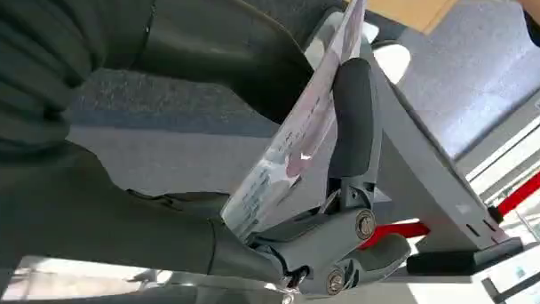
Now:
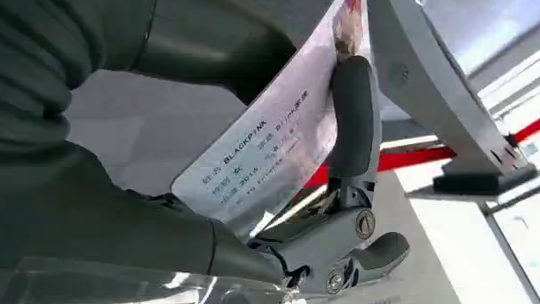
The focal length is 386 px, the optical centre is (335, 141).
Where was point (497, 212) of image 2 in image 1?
[509, 297]
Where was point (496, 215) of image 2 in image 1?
[509, 301]
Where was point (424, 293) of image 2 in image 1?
out of view
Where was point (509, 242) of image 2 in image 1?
out of view
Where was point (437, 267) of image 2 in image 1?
out of view
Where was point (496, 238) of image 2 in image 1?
out of view
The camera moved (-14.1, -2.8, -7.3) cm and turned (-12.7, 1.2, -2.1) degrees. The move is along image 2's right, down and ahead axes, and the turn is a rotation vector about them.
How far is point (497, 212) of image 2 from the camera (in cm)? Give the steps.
Match in image 1: (509, 297)
Lens distortion: small
Without the rotation = (509, 297) rotated by (12.7, -1.2, 2.1) degrees = (485, 209)
Shift in x = 485 - 497 = -12 px
Pixels from centre = 485 - 335 = 150 px
Depth = (focal length * move right - pixels from centre * move ahead) / shift = (386 * (-14.1) - 150 * (-7.3)) / (-12) = (-5442.6 - (-1095)) / (-12) = -4347.6 / (-12) = 362.3 cm
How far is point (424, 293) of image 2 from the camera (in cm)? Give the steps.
Match in image 1: out of view, so can't triangulate
Estimated depth ~ 300.0 cm
